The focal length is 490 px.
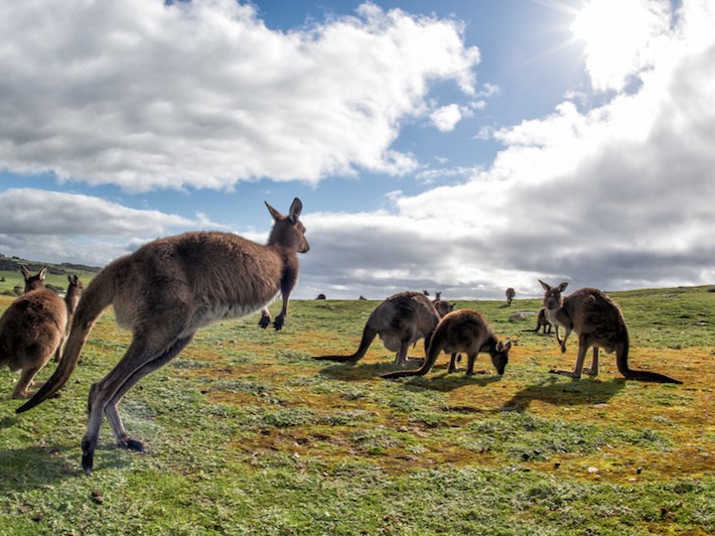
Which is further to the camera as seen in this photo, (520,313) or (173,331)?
(520,313)

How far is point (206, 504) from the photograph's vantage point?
16.9ft

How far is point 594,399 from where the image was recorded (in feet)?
34.5

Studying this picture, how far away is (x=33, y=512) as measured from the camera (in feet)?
15.6

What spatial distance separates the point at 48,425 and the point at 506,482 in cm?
612

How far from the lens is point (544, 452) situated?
7180mm

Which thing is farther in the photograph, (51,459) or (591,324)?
(591,324)

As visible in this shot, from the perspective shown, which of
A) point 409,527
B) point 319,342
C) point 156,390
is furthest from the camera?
point 319,342

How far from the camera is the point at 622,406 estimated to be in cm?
993

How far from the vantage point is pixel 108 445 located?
21.1 ft

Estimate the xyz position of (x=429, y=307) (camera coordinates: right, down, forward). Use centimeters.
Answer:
(224, 122, 1526)

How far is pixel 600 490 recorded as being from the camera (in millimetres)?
5869

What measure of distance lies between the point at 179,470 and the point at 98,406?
4.02 feet

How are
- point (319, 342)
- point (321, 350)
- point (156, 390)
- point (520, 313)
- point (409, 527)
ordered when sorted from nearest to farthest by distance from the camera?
point (409, 527), point (156, 390), point (321, 350), point (319, 342), point (520, 313)

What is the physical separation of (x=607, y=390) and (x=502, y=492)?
23.0 ft

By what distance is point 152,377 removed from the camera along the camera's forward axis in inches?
400

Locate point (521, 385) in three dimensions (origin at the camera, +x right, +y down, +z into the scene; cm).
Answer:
(399, 286, 1187)

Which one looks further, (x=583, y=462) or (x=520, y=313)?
(x=520, y=313)

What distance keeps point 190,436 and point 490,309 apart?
119 ft

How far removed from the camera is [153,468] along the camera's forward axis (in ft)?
19.3

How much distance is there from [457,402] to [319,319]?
862 inches

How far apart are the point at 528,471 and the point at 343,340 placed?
1549 cm

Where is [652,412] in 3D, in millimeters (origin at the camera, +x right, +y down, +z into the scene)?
(5763, 2823, 9452)
